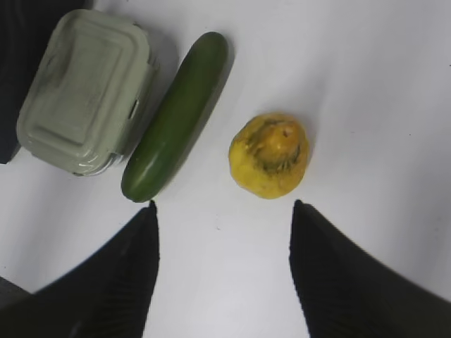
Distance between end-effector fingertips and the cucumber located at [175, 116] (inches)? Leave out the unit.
8.2

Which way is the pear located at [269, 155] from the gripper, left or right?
right

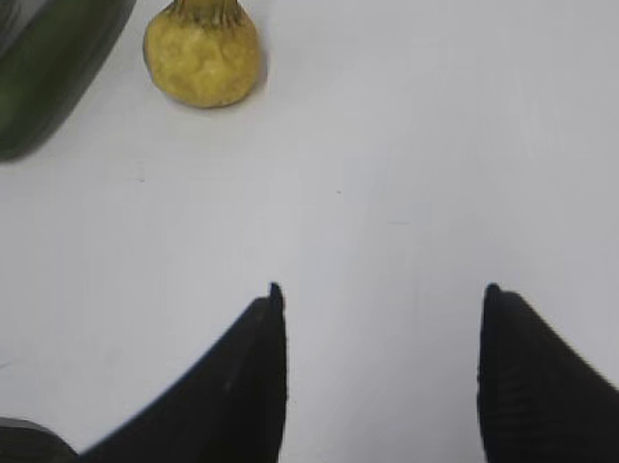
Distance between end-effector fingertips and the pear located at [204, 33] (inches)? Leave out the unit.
12.1

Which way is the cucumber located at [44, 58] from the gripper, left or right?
left

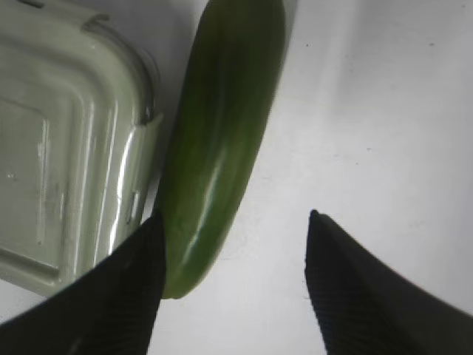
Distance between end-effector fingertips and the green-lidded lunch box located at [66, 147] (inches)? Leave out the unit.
3.3

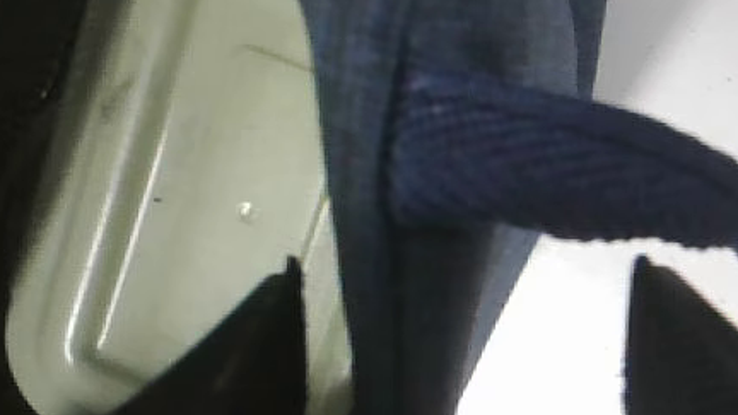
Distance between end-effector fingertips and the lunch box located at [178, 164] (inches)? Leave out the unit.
3.9

